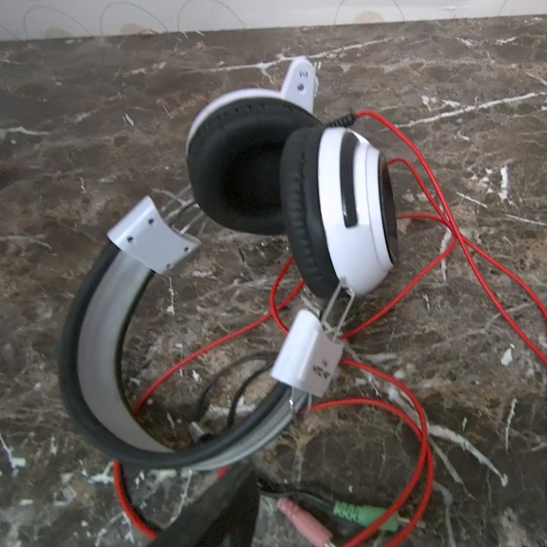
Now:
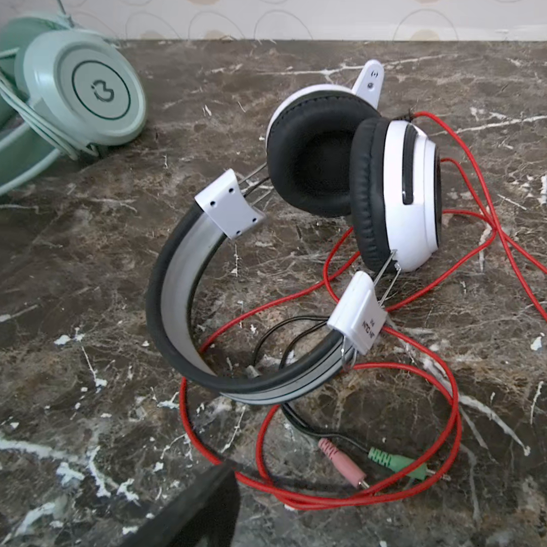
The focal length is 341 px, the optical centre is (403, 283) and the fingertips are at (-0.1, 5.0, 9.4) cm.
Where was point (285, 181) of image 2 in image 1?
[215, 204]
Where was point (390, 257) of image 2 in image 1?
[338, 285]
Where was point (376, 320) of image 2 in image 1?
[329, 359]
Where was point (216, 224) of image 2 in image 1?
[139, 261]
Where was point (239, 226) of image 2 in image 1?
[168, 259]
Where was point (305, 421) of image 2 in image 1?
[261, 479]
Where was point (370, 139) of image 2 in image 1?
[301, 155]
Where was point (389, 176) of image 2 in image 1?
[326, 197]
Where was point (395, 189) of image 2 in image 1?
[334, 211]
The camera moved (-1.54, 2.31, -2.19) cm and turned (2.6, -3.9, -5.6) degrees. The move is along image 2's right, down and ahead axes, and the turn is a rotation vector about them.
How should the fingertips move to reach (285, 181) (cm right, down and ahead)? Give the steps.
Match in image 1: (215, 204)
Lens distortion: small
With the camera's turn undone = (215, 204) rotated by (-2.6, 3.9, 5.6) degrees = (253, 206)
Disparity in x = 253 - 285 = -32 px
Pixels from centre = 253 - 403 = -150 px
Depth = (focal length · move right - pixels from centre · move ahead) / disparity = (341 · (-1.54) - (-150) · (-2.19)) / (-32) = (-525.14 - 328.5) / (-32) = -853.64 / (-32) = 26.7 cm
Right of the camera ≈ -9.3 cm
Down from the camera ≈ -7.4 cm
From the fingertips = (right, down, depth) - fingertips = (-9.3, -7.4, 26.7) - (-0.1, 5.0, 9.4) = (-9.2, -12.4, 17.3) cm
If I closed now, would that point be between the fingertips? no
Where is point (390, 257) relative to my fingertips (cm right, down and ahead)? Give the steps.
Match in image 1: (338, 285)
Lens distortion: small
With the camera's turn undone = (338, 285) rotated by (-2.6, 3.9, 5.6) degrees = (361, 295)
Disparity in y = 295 - 257 = 38 px
Pixels from centre = 295 - 283 = 12 px
Depth = (focal length · move down - pixels from centre · move ahead) / disparity = (341 · 2.31 - 12 · (-2.19)) / 38 = (787.71 - (-26.28)) / 38 = 813.99 / 38 = 21.4 cm
Right of the camera ≈ -0.9 cm
Down from the camera ≈ -1.5 cm
From the fingertips = (right, down, depth) - fingertips = (-0.9, -1.5, 21.4) - (-0.1, 5.0, 9.4) = (-0.8, -6.5, 12.0) cm
If I closed now, would that point be between the fingertips? no
